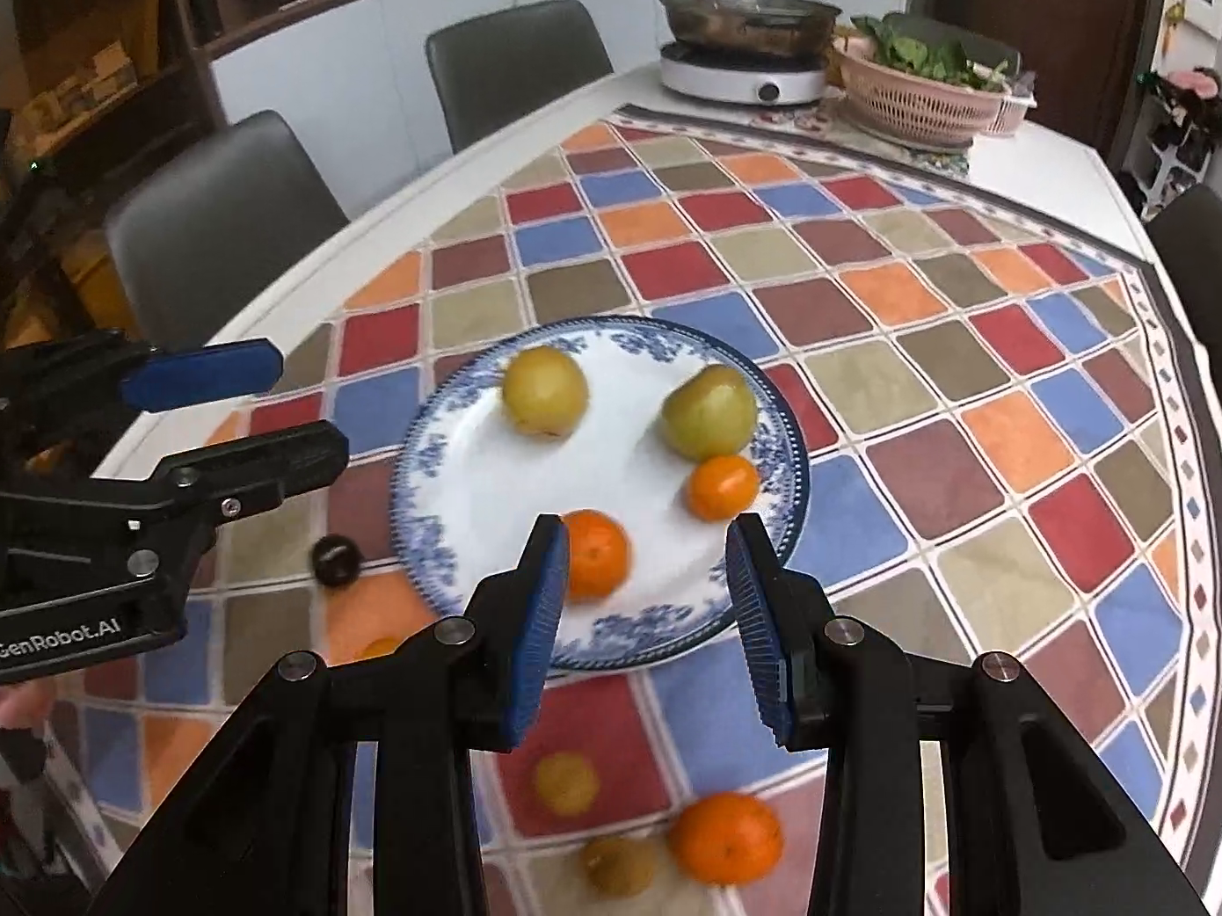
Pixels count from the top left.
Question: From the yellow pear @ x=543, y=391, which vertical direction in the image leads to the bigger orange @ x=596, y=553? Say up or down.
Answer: down

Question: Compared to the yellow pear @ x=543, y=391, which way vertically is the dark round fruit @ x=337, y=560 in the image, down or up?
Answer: down

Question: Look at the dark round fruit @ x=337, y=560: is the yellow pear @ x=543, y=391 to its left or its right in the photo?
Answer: right

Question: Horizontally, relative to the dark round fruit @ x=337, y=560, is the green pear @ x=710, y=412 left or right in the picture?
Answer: right

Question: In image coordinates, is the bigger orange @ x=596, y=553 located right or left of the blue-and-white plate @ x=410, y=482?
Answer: right

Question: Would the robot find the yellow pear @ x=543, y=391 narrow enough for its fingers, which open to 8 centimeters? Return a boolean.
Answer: true

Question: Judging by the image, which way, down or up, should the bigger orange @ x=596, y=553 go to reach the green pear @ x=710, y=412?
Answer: up

